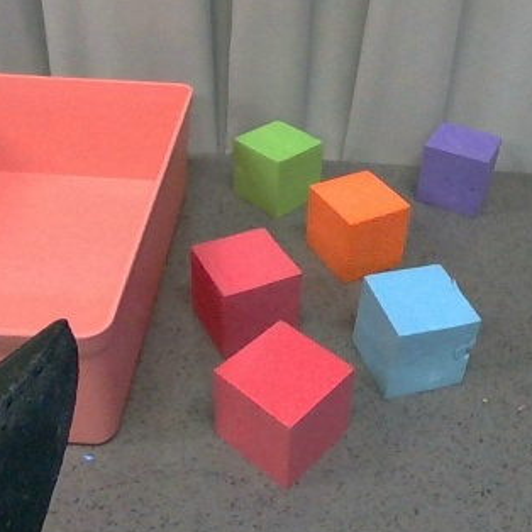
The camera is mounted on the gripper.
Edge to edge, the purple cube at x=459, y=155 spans 64 mm.
